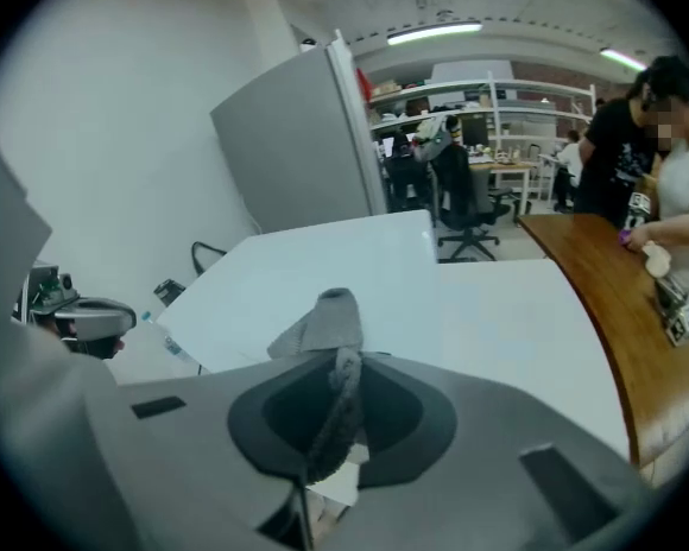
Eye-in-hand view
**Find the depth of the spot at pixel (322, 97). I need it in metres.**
0.404 m.

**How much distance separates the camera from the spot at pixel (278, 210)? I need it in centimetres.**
68.9 cm.

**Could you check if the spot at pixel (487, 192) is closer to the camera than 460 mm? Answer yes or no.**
No.

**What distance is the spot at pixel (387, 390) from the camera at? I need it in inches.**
3.0 in.

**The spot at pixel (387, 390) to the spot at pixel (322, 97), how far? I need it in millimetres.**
688 mm.

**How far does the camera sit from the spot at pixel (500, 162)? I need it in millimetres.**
1476 mm.

